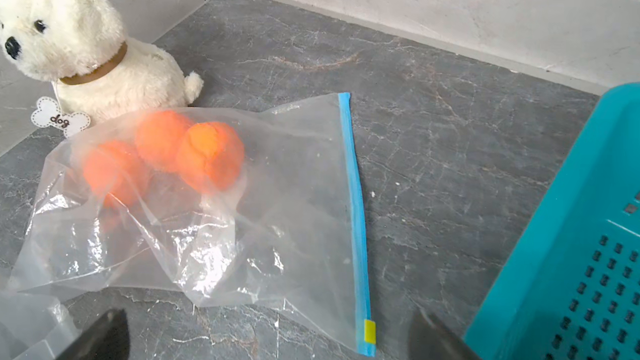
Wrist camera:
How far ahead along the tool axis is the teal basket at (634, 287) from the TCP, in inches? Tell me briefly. Around 4.4 inches to go.
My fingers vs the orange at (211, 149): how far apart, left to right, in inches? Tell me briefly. Looks like 2.5 inches to the left.
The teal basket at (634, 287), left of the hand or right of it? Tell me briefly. Going by the photo, right.
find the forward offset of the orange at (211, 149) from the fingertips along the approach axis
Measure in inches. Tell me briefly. 9.0 inches ahead.
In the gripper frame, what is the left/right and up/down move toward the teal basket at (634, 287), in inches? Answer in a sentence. You'd move 10.2 inches to the right and 4.5 inches down.
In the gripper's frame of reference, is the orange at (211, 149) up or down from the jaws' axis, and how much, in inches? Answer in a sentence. For the arm to point straight at the orange at (211, 149), its up/down shift in the tool frame is 3.0 inches down.
